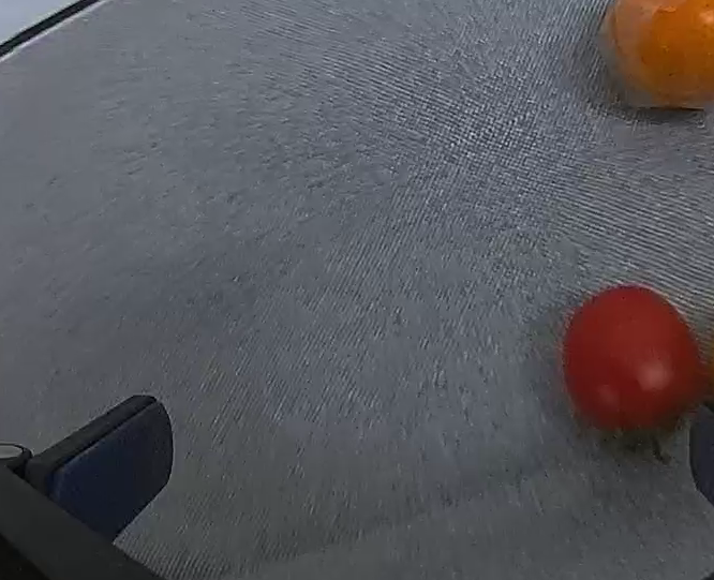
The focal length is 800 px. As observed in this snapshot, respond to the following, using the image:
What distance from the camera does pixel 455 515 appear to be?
175 millimetres

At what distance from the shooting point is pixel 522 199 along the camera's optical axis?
0.19 m

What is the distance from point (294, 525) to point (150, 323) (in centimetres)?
6.8

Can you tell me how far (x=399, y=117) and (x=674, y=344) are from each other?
0.10 m

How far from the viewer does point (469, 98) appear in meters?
0.21

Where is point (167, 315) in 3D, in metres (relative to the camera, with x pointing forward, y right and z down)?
(0.212, -0.051, 0.007)

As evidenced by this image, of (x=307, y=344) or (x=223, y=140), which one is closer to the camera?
(x=307, y=344)

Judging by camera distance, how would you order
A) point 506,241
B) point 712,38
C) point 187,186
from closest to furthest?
point 712,38 → point 506,241 → point 187,186

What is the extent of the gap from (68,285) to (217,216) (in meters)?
0.05

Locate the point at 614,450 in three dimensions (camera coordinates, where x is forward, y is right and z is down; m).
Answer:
(0.168, 0.056, 0.037)

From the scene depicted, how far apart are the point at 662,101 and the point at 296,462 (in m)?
0.12

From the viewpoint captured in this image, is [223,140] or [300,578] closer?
[300,578]

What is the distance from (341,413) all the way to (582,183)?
8.1cm

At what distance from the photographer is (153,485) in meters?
0.13

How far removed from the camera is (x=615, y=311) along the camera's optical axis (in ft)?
0.53

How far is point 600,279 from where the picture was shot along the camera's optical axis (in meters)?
0.18

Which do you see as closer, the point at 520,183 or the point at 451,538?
the point at 451,538

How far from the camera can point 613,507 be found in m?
0.16

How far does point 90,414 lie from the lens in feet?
0.69

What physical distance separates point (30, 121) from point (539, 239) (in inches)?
6.80

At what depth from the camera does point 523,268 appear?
18.7cm

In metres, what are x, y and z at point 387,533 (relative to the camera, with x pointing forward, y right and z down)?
(0.178, 0.006, 0.056)

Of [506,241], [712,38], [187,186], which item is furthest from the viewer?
[187,186]
